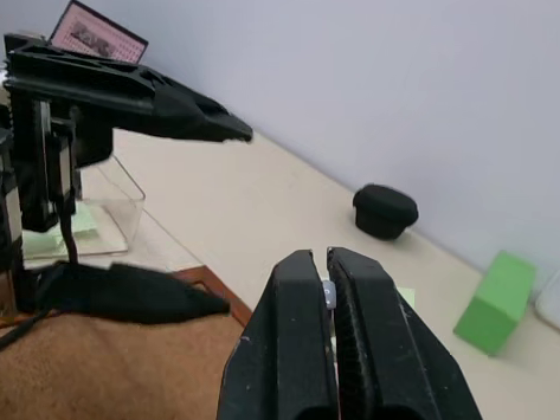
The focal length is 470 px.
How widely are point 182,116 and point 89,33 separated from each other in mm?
1187

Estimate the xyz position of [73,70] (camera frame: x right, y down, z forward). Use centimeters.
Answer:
(-6.7, -4.6, 15.3)

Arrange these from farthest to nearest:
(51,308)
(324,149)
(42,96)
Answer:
1. (324,149)
2. (51,308)
3. (42,96)

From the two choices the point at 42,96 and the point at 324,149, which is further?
the point at 324,149

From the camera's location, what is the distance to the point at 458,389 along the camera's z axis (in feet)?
0.208

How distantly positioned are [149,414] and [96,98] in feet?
0.607

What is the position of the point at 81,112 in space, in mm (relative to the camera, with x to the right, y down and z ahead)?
(-71, -35, 167)

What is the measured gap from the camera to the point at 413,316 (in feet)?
0.249

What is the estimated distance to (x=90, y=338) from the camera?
0.962 feet

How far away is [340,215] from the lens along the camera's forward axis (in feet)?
2.165

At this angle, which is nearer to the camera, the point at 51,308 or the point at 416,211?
the point at 51,308

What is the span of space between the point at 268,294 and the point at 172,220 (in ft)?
1.410

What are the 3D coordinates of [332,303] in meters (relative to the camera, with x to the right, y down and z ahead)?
(0.009, 0.017, 0.084)

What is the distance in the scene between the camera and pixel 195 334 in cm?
33.1

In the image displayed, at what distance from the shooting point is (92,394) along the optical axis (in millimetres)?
257

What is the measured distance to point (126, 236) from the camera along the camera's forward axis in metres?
0.420

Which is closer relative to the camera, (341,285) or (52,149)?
(341,285)

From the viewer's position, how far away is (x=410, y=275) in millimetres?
569

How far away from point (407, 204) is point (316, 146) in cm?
24.4

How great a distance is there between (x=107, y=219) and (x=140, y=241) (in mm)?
47

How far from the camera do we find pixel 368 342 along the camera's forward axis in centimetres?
6.6

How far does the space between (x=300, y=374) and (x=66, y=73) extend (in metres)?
0.136

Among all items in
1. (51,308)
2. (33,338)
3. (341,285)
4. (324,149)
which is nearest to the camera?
(341,285)
